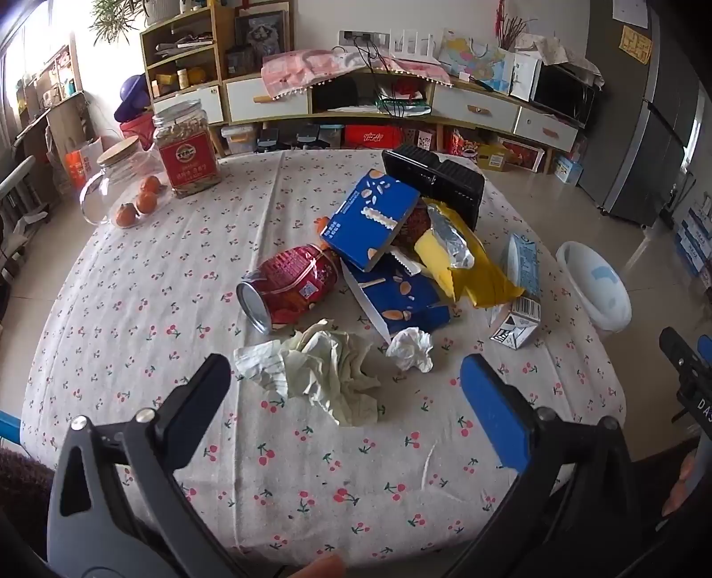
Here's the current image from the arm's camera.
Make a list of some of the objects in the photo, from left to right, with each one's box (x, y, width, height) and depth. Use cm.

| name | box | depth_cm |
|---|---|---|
| glass jar | [154, 100, 68, 98] | 31.9 |
| crumpled paper | [234, 319, 146, 107] | 18.1 |
| red can | [236, 245, 102, 89] | 22.1 |
| pink cloth | [261, 50, 190, 48] | 88.2 |
| blue cardboard box | [320, 169, 99, 103] | 25.4 |
| blue cardboard box | [342, 254, 107, 89] | 24.2 |
| crumpled paper | [386, 327, 47, 46] | 21.3 |
| yellow snack bag | [414, 199, 110, 109] | 19.2 |

